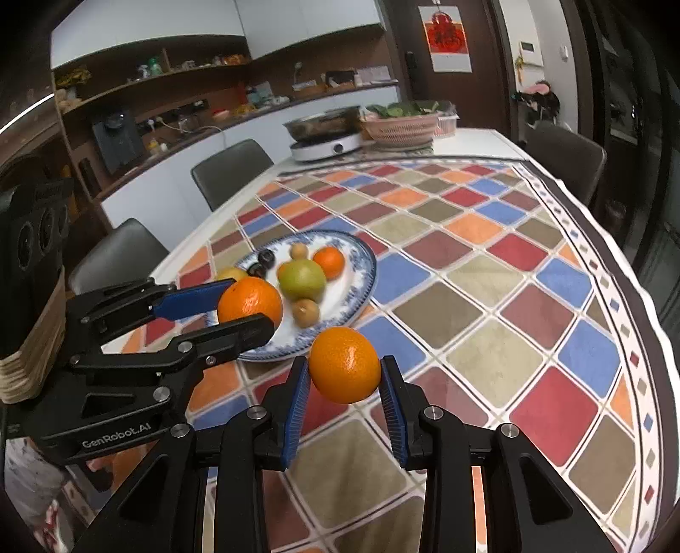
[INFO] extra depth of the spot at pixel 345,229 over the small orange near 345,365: 11 inches
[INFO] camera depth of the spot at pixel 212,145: 43 inches
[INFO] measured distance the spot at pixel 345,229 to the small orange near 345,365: 12 inches
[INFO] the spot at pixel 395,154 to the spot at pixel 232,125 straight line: 45 inches
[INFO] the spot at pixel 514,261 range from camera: 10 inches
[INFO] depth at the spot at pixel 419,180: 19 inches
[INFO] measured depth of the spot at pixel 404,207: 16 inches
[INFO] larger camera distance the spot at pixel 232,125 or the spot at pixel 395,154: the spot at pixel 232,125
